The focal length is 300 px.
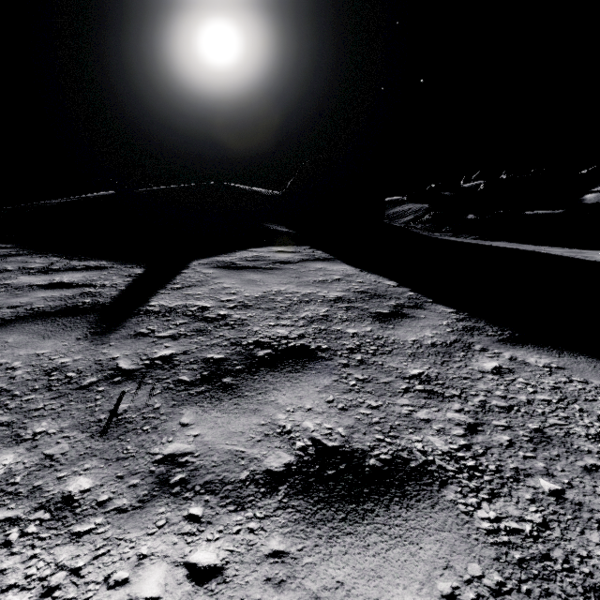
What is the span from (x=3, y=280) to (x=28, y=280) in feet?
1.21

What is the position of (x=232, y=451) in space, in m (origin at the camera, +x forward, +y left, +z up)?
(1.36, 0.31, -0.69)

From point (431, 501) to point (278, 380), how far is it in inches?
40.4

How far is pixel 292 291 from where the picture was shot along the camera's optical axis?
3775mm

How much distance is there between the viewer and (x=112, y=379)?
188 cm

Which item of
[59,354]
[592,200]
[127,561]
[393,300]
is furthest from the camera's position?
[592,200]

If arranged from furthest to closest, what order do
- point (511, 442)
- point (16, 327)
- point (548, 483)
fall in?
point (16, 327)
point (511, 442)
point (548, 483)

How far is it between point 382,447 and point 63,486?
1.34 meters

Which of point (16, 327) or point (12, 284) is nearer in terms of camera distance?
point (16, 327)

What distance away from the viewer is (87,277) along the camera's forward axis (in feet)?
13.7

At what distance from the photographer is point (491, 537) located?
101 cm

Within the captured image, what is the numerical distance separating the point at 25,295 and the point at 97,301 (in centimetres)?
91

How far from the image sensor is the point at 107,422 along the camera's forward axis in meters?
1.53

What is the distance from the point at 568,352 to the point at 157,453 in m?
2.90

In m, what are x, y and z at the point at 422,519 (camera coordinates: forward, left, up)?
(1.07, -0.44, -0.78)

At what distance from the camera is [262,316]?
293cm

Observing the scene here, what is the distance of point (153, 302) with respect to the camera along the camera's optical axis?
127 inches

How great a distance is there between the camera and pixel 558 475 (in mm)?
1253

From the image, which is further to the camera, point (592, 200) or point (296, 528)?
point (592, 200)

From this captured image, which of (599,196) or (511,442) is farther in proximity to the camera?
(599,196)

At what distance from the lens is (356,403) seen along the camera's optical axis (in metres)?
1.71

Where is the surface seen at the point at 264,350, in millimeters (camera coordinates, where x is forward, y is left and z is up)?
(2277, 267, -381)

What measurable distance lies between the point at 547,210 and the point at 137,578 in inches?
2309
